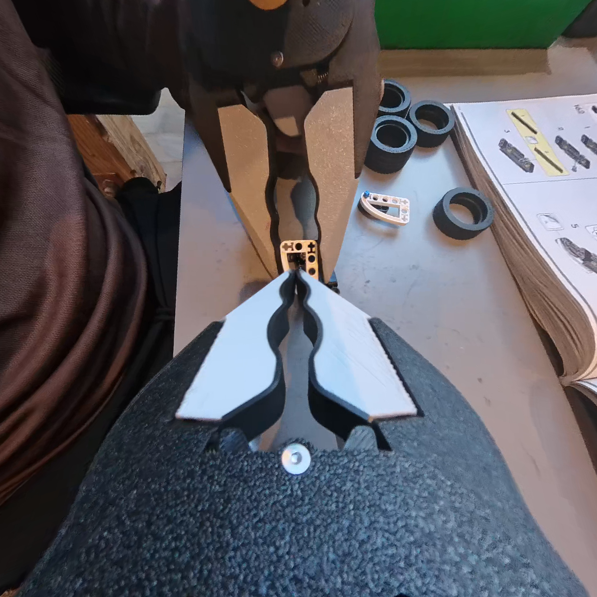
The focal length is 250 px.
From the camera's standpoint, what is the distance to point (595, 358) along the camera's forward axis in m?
0.155

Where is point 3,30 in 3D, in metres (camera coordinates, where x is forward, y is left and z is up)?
(0.164, 0.194, 0.175)

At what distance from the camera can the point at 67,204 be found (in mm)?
191

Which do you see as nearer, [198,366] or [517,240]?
[198,366]

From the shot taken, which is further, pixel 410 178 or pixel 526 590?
pixel 410 178

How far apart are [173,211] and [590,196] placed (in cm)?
42.0

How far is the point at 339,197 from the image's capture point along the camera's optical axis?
13.8 centimetres

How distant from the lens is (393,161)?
21.2 cm

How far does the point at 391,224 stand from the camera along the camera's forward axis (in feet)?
0.691

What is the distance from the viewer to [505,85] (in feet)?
0.870

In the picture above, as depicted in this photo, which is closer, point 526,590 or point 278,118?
point 526,590

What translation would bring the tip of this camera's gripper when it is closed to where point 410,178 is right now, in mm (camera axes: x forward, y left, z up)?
(73, -101, 94)

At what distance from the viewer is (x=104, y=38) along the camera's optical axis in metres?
0.222

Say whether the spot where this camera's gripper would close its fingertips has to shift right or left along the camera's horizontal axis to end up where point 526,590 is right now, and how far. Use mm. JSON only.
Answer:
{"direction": "right", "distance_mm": 34}

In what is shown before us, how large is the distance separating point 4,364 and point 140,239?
0.172 m

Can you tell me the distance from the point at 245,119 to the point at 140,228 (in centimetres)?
23.4

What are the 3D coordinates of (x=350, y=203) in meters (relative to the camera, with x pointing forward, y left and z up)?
(0.141, -0.029, 0.053)

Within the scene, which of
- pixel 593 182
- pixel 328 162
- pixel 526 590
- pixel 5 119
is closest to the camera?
pixel 526 590

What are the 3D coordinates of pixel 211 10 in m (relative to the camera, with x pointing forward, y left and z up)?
(0.113, 0.039, 0.130)

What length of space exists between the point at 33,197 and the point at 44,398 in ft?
0.463

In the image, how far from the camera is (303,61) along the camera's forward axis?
4.55 inches

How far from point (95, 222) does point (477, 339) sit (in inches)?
12.92

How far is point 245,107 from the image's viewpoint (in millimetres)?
129

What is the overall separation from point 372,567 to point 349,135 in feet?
0.503

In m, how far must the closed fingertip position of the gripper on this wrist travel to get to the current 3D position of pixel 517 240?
0.176

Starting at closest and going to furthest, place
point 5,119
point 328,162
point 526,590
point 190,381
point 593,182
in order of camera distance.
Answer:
point 526,590 → point 190,381 → point 328,162 → point 5,119 → point 593,182

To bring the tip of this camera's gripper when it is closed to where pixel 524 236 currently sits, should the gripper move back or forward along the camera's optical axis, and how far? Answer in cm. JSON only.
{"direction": "forward", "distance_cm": 3.4}
